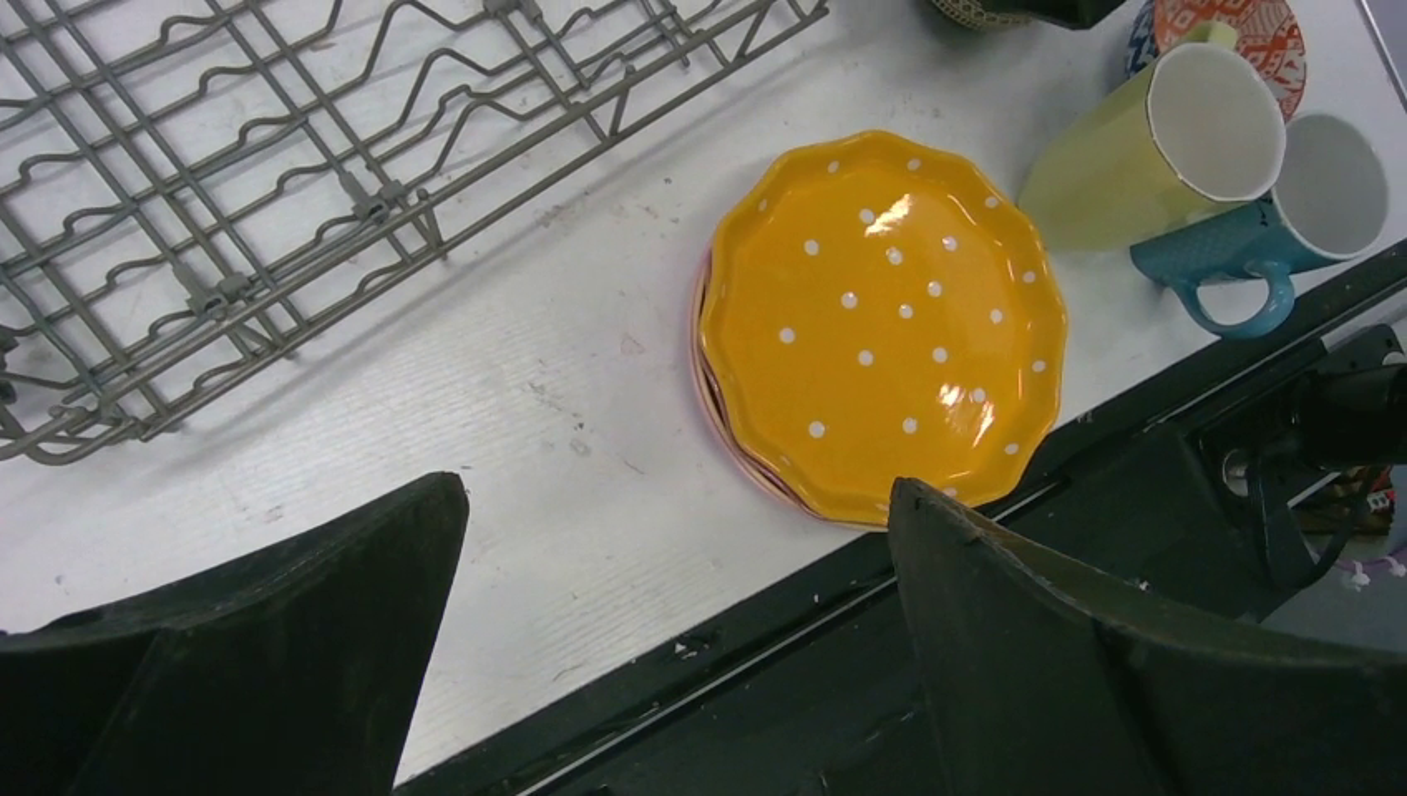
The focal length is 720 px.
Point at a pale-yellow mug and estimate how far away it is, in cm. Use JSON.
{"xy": [1170, 156], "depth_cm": 35.6}
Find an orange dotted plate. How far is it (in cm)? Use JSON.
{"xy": [881, 322], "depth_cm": 36.1}
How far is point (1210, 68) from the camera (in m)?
0.36
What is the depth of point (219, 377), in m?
0.33
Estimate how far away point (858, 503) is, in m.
0.34
